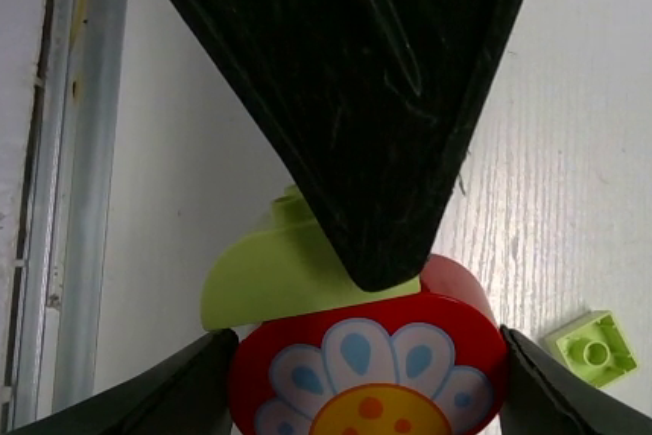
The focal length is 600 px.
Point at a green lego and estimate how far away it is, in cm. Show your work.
Location: (591, 347)
Edges: (574, 321), (608, 383)
Apparent size = √((608 - 574)² + (383 - 321)²) = 71 px
Actual size ≈ 3.5 cm
Distance from the camera = focal length × actual size / apparent size = 600 × 3.5 / 71 = 29.6 cm
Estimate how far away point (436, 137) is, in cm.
9.4
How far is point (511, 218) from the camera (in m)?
0.309
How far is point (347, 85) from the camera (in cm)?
9.1
